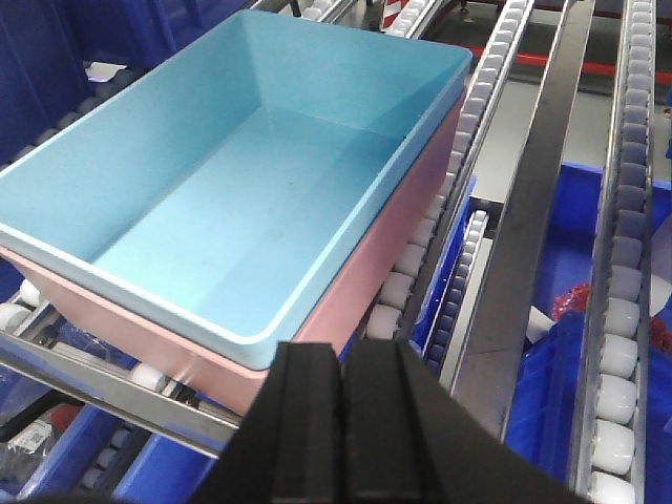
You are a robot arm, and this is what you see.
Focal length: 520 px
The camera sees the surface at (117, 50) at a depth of 616 mm.
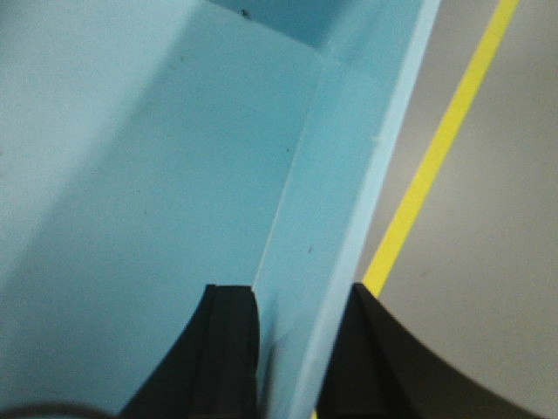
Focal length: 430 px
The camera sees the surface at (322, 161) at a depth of 162 mm.
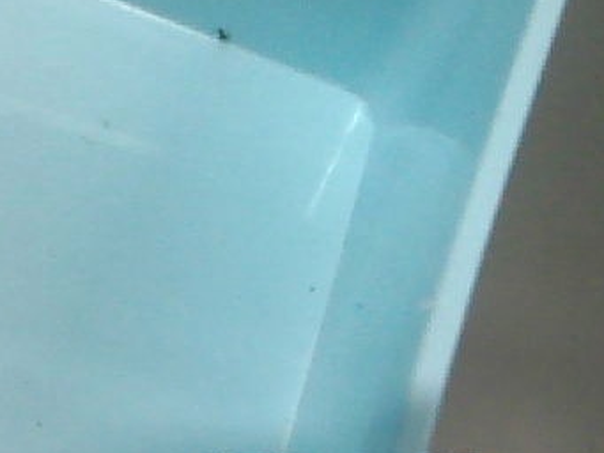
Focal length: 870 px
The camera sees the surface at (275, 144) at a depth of 223 mm.
